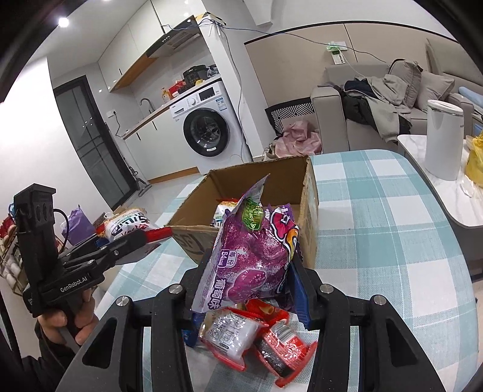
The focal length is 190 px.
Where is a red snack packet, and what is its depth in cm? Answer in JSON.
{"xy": [280, 350], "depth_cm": 15.1}
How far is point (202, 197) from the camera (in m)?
0.35
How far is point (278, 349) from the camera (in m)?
0.15
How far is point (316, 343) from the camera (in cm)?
15.3
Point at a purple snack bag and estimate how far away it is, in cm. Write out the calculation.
Position in the image: (255, 241)
Edge pixels: (216, 238), (288, 264)
Size in the image = √((288 − 216)² + (264 − 238)²) = 77 px
Real size ≈ 4.5 cm
Depth = focal length × real size / size in the image = 190 × 4.5 / 77 = 11.1 cm
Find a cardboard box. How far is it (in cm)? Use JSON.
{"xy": [290, 183], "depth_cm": 33.2}
